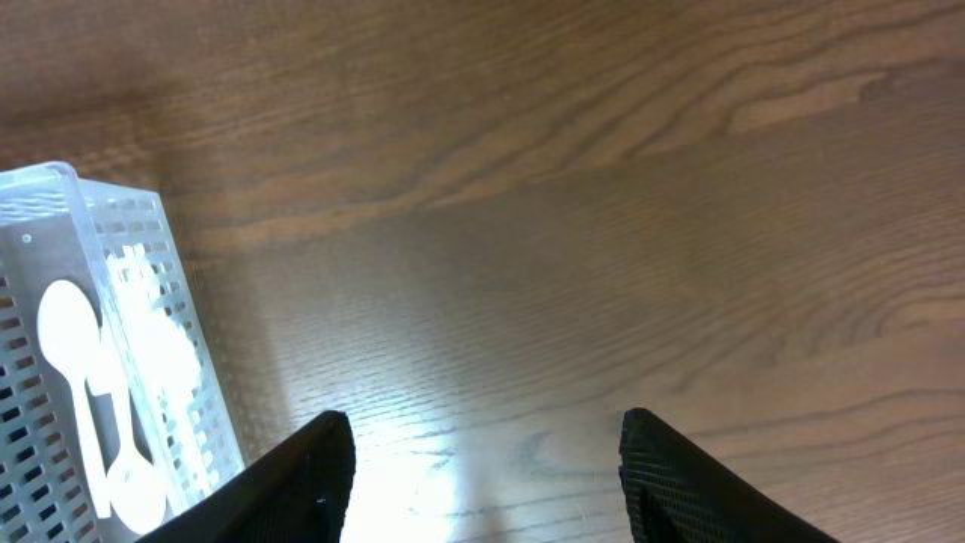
(1) Is the separation between the white spoon @ <68, 334> and the tool tip below 0.7 m? Yes or no?
Solution: yes
